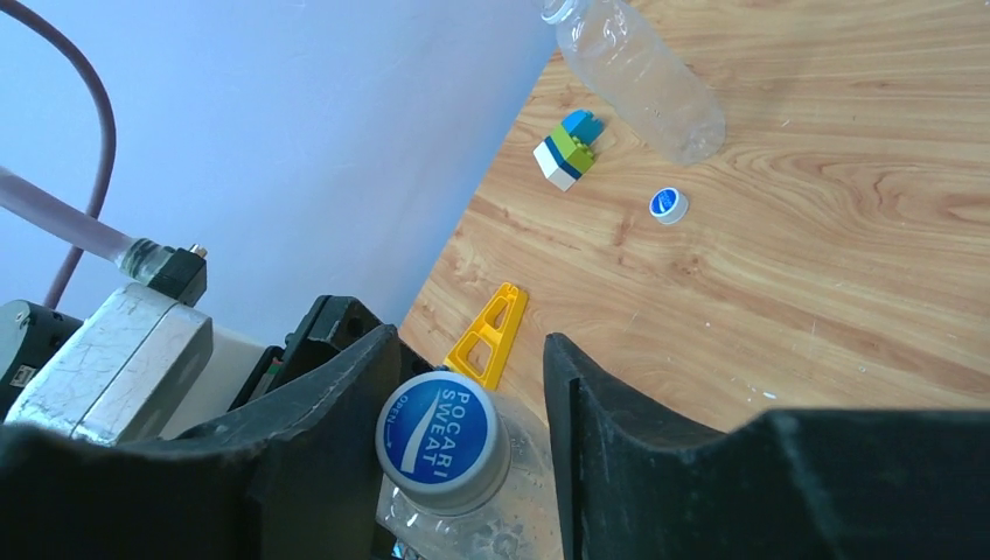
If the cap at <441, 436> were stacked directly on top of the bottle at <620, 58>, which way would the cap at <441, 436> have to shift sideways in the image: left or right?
right
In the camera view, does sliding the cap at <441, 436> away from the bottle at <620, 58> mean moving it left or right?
left
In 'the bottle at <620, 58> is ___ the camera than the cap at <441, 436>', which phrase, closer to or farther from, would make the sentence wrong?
closer to
